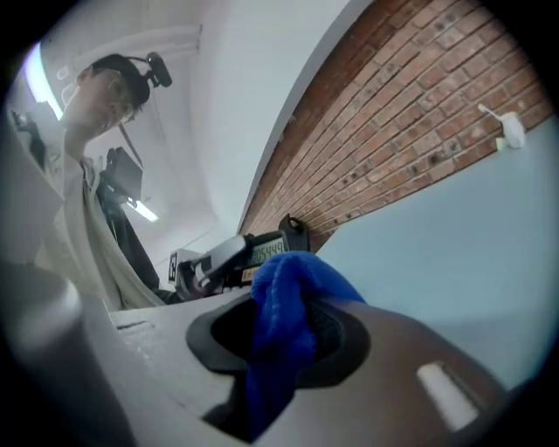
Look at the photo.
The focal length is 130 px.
> Give the 3D distance separating point 295,223 and point 273,99. Give it in cm.
85.9 centimetres.
> Work out how far point 231,186 is from the camera's viewpoint. Give it in cm.
153.9 centimetres.
> Work out how far point 190,256 is from the camera's viewpoint. Give it in cm.
20.2 centimetres.
> Need depth of point 186,268 from the camera. Give it in cm.
18.7 centimetres.
> Checking: how far is point 295,223 from my camera right now in cm?
109.0 centimetres.
> how far away is point 185,148 from the camera in this shot
Give it in cm.
190.7 centimetres.
> Which of the two, point 273,99 or point 262,225, is further from the camera?
Point 262,225.
> Distance, point 190,256 to point 186,268 in cm?
2.3 centimetres.
